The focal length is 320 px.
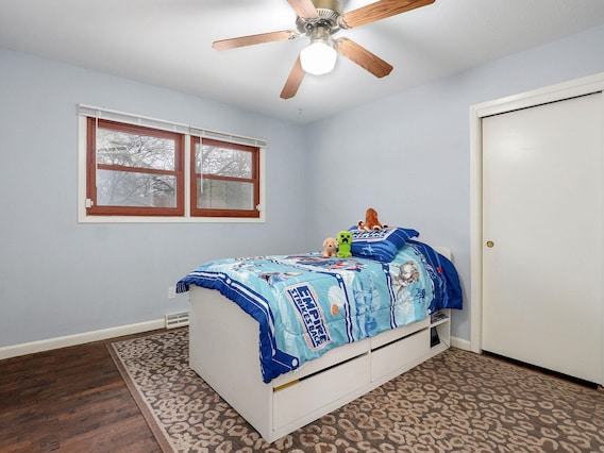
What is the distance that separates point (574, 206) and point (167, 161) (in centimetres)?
357

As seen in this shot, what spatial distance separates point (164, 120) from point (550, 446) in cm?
377

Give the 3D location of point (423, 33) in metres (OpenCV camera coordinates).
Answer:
(0.87, -1.39, 2.31)

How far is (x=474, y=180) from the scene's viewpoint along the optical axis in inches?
111

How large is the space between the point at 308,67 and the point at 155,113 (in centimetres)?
195

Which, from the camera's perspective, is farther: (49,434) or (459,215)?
(459,215)

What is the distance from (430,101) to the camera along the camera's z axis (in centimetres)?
315

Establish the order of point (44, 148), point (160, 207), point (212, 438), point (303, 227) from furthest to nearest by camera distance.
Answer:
point (303, 227) > point (160, 207) > point (44, 148) > point (212, 438)

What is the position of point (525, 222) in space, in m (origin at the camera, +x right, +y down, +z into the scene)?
(1.77, -0.03, 2.60)

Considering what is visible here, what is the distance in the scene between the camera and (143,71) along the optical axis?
9.32 feet

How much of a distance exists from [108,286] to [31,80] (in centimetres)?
187

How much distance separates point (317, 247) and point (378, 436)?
285 cm

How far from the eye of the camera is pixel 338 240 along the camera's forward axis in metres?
2.73

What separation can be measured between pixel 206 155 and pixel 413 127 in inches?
88.7

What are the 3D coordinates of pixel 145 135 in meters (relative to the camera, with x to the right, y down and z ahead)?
(-1.61, -0.93, 3.15)

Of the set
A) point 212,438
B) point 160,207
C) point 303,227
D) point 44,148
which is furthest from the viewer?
point 303,227

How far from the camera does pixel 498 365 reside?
102 inches

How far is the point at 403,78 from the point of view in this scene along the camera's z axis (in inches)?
120

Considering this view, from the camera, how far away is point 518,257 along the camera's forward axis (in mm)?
2642

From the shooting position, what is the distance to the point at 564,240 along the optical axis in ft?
7.96

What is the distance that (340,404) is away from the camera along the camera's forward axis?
74.8 inches

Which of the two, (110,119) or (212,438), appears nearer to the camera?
(212,438)
